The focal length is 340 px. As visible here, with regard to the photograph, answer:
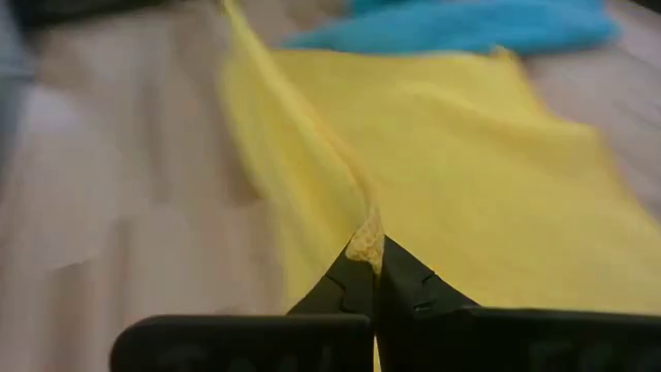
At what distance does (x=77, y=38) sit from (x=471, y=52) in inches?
19.31

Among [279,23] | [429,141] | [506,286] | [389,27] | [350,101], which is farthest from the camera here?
[279,23]

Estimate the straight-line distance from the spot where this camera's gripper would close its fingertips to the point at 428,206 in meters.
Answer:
0.151

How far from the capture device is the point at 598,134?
28.1 cm

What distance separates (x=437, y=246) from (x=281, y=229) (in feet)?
0.361

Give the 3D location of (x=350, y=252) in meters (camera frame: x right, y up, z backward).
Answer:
(0.005, -0.017, -0.089)

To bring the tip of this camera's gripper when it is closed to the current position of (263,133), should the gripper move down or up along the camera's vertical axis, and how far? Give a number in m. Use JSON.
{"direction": "up", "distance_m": 0.065}

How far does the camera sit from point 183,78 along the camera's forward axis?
36.7 cm

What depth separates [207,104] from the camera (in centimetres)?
33.5

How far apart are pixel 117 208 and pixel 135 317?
9.6 cm

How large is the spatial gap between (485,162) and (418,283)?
9.01 inches

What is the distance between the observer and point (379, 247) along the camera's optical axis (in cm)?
9.3

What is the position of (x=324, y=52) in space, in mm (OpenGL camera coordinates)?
(-8, 144, -354)

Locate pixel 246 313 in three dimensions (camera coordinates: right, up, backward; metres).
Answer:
(-0.053, -0.078, -0.209)

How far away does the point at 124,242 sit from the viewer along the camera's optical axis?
24.5 cm

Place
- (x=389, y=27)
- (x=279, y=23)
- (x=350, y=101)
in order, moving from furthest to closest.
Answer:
(x=279, y=23) > (x=389, y=27) > (x=350, y=101)

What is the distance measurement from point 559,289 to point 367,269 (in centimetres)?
18.8

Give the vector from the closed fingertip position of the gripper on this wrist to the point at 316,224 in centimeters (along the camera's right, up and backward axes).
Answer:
(-2.1, -0.7, -12.5)

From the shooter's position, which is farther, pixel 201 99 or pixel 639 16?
pixel 639 16

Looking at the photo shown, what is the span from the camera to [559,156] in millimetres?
269

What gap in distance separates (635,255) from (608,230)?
2.0 centimetres

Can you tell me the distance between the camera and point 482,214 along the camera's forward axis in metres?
0.241

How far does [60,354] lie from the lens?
200 mm

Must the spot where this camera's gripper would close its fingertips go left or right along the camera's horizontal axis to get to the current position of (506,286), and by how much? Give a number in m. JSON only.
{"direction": "right", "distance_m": 0.099}

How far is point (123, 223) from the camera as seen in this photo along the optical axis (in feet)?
0.836

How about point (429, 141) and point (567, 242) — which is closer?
point (567, 242)

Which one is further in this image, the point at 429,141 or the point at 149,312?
the point at 429,141
